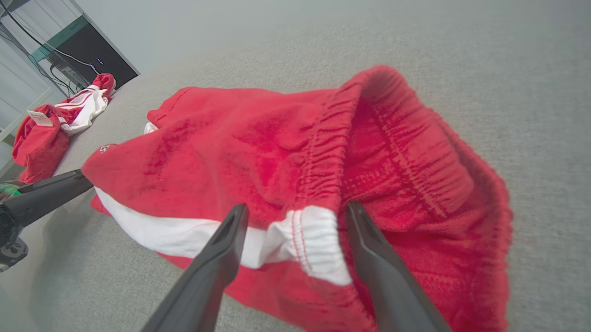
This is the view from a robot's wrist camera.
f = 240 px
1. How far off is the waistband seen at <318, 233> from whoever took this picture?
3 inches
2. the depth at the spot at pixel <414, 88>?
6 inches
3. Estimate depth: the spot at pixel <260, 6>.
25 inches
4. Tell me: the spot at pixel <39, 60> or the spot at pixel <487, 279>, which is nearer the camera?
The spot at pixel <487, 279>
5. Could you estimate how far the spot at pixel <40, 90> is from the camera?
74 inches
